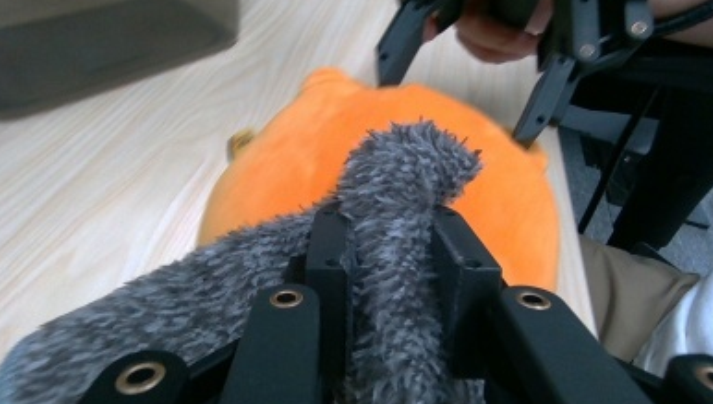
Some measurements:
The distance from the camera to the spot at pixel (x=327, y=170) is 125 millimetres.
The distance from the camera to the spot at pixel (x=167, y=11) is 327 millimetres.
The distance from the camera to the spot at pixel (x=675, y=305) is 321 millimetres.
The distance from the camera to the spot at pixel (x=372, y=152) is 108 millimetres.
